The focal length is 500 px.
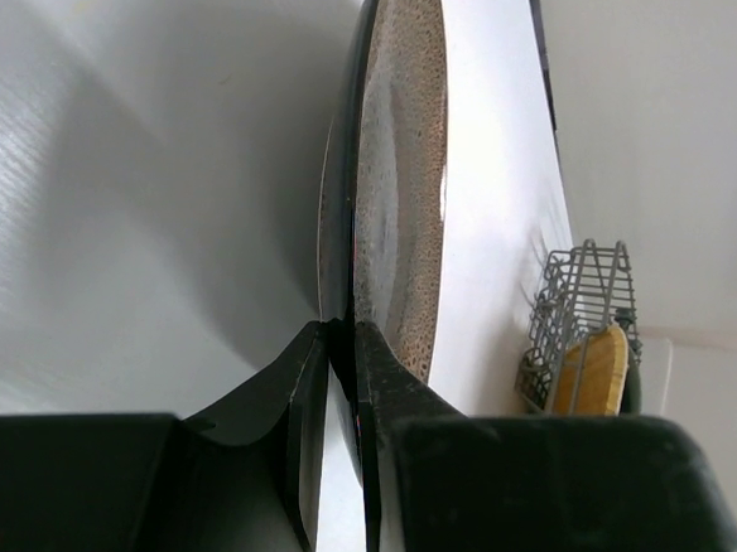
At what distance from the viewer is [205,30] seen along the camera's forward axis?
7.33 inches

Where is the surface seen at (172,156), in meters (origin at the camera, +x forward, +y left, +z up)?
(0.179, 0.072, 0.044)

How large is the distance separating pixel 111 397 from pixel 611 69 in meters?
0.619

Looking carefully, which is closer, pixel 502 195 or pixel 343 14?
pixel 343 14

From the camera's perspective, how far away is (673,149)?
0.634m

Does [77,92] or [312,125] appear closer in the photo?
[77,92]

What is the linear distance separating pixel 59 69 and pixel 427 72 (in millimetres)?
189

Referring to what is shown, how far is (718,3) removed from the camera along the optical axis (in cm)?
48.4

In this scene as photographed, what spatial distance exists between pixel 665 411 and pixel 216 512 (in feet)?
3.463

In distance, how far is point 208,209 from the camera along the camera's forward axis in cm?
19.6

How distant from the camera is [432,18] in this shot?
259mm

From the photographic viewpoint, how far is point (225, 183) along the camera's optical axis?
20.1 cm

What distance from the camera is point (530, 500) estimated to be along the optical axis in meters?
0.031

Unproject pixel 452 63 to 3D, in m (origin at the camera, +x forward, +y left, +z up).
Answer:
(0.364, -0.062, 0.157)

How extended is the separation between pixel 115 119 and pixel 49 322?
0.226ft

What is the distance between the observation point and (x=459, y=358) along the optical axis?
0.429 metres

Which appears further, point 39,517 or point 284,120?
point 284,120

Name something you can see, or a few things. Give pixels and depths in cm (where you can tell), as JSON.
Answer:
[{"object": "tan plate", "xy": [591, 369], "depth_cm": 49.6}, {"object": "brown plate", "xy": [398, 193]}, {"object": "rack", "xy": [578, 287]}]
